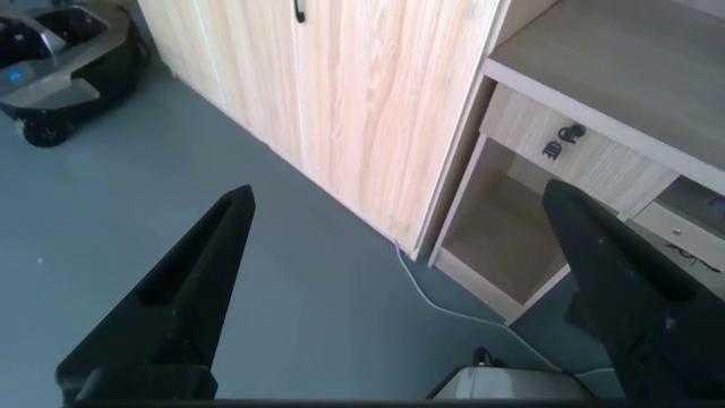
<question>Given point (665, 88) and the floor seen at (317, 283), return the one closer to the camera.</question>
<answer>point (665, 88)</answer>
<question>Given point (317, 19) and point (112, 241), return the one closer to the camera.</question>
<answer>point (317, 19)</answer>
<question>Given point (705, 238) and point (510, 274), return the one closer to the camera.</question>
<answer>point (705, 238)</answer>
<question>Estimate the distance from the camera to point (289, 121). [cm]</question>
<answer>111.2</answer>
<question>I'd like the distance from the camera to point (152, 228). [cm]</question>
<answer>121.0</answer>
<question>If you measured straight from point (665, 88) to the floor seen at (317, 283) with a ruler, what would you get? [cm]</question>
<answer>91.0</answer>
